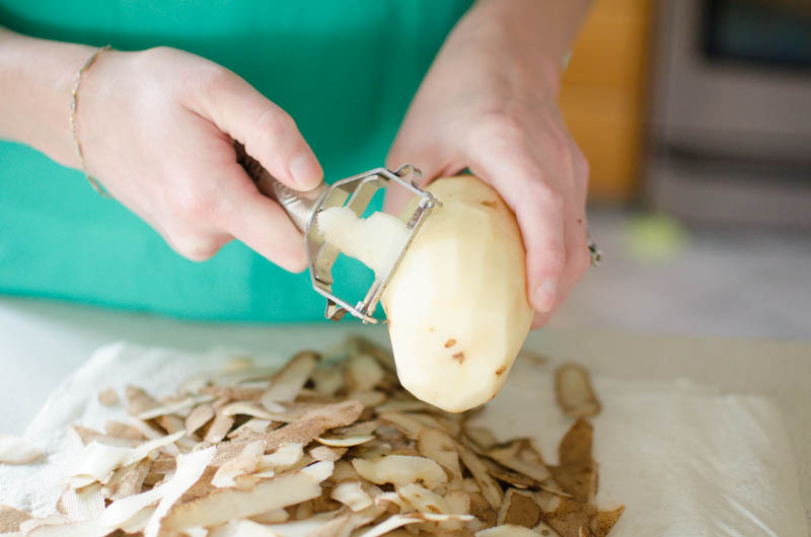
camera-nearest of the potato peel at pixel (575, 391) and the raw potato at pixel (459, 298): the raw potato
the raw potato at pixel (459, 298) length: 0.10 m
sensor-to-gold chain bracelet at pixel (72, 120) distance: 0.52 m
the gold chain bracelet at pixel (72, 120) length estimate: 0.07 m
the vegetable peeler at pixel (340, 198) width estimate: 0.06 m
